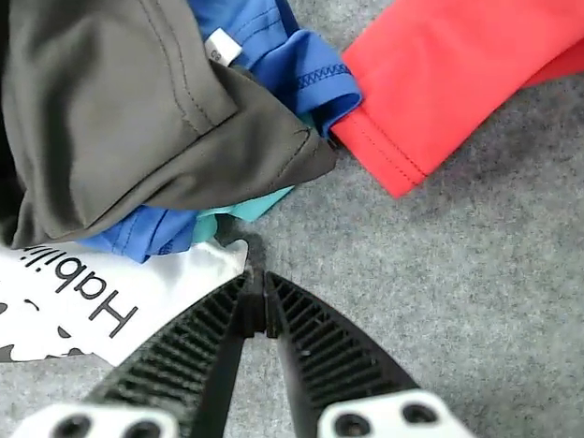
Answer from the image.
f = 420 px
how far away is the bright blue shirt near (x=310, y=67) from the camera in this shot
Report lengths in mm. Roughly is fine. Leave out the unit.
189
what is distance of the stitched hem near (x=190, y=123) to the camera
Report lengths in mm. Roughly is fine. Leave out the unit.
157
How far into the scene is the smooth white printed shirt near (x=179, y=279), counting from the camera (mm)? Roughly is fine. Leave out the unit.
219
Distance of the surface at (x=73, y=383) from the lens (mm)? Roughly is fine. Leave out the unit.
273
